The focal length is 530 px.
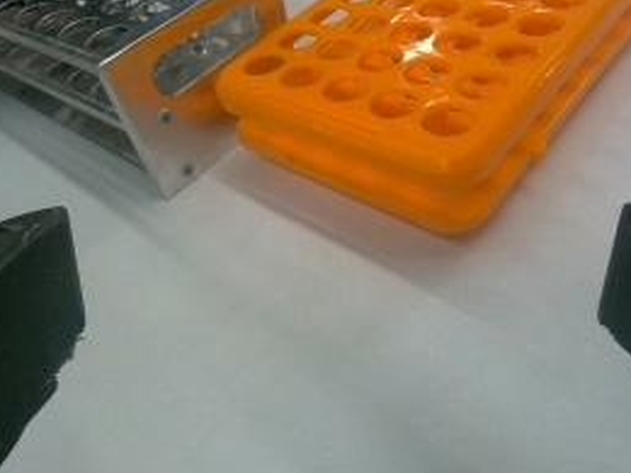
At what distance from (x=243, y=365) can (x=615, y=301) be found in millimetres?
131

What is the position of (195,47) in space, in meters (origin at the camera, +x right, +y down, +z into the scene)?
(-0.054, -0.084, 0.232)

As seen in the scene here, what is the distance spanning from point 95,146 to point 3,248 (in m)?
0.244

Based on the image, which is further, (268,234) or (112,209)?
(112,209)

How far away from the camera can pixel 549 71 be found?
18.8 centimetres

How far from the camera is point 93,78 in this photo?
0.814 feet

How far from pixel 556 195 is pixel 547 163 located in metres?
0.019

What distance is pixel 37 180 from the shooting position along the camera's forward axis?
0.285 meters

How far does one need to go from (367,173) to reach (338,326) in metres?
0.059

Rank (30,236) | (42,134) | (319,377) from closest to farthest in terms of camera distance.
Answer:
(30,236) → (319,377) → (42,134)

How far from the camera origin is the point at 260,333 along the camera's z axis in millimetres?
193

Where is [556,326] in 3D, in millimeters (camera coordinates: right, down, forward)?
(79, 29, 174)

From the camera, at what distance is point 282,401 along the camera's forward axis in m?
0.174

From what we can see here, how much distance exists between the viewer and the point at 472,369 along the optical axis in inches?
6.67

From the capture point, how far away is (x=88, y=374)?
194 mm

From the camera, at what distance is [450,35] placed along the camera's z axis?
0.215m

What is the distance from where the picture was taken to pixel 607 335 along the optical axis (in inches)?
6.65

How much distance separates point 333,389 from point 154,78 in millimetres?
146

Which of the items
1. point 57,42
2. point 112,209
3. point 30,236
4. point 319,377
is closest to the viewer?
point 30,236

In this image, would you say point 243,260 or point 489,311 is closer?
point 489,311

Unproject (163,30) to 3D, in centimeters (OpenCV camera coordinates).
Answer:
(-6.3, -8.5, 21.4)

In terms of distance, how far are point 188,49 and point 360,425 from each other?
170 mm

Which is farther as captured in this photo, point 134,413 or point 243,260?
point 243,260
